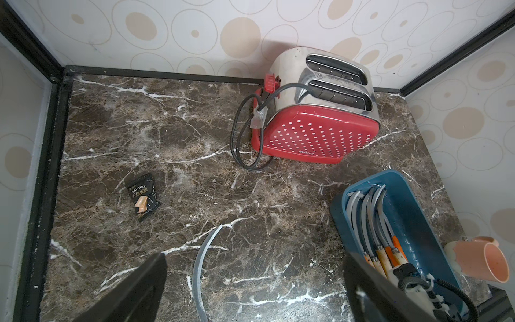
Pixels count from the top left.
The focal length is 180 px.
Taken left-right from the claw, the dark snack packet at (143, 196) is located 224 millimetres to the left.
Ignoring sideways offset, the dark snack packet at (143, 196) is ahead of the fingertips along the gripper's pointing direction by 231 millimetres.
